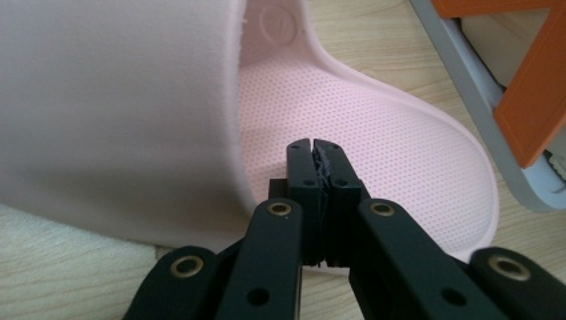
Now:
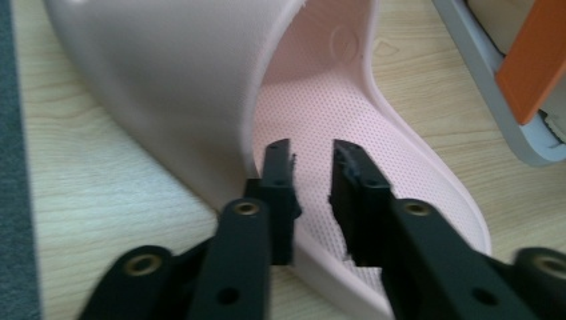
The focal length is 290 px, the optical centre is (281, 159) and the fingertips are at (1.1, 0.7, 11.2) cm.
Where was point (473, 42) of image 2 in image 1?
[468, 72]
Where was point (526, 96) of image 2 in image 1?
[529, 136]
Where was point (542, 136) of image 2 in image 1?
[546, 180]
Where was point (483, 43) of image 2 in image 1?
[480, 74]
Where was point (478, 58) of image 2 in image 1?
[474, 90]
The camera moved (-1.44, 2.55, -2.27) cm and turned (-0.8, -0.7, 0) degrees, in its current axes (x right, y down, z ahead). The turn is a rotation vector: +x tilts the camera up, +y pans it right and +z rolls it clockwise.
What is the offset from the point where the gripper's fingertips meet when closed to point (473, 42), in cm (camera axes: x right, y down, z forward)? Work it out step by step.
Match in image 1: (468, 72)
Lens distortion: small
With the camera's turn undone = (468, 72) rotated by (0.8, 0.7, 0) degrees = (474, 67)
Parallax in y = 67 − 42 = 25 px
Pixels from centre = 67 − 159 = -92 px
Depth = (focal length × move down − pixels from centre × move ahead) ÷ parallax = (290 × 2.55 − (-92) × (-2.27)) ÷ 25 = (739.5 − 208.84) ÷ 25 = 530.66 ÷ 25 = 21.2 cm
Right of the camera ≈ 14.2 cm
Down from the camera ≈ -8.7 cm
From the fingertips = (right, down, depth) − fingertips = (14.2, -8.7, 21.2) − (1.1, 0.7, 11.2) = (13.1, -9.4, 10.0) cm
Would the fingertips close on that exact spot? no
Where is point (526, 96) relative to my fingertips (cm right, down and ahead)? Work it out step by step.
Match in image 1: (529, 136)
Lens distortion: small
With the camera's turn undone = (529, 136) rotated by (0.8, 0.7, 0) degrees = (536, 132)
Parallax in y = 132 − 96 = 36 px
Pixels from centre = 132 − 159 = -27 px
Depth = (focal length × move down − pixels from centre × move ahead) ÷ parallax = (290 × 2.55 − (-27) × (-2.27)) ÷ 36 = (739.5 − 61.29) ÷ 36 = 678.21 ÷ 36 = 18.8 cm
Right of the camera ≈ 16.1 cm
Down from the camera ≈ -4.1 cm
From the fingertips = (right, down, depth) − fingertips = (16.1, -4.1, 18.8) − (1.1, 0.7, 11.2) = (15.0, -4.8, 7.6) cm
Would the fingertips close on that exact spot? no
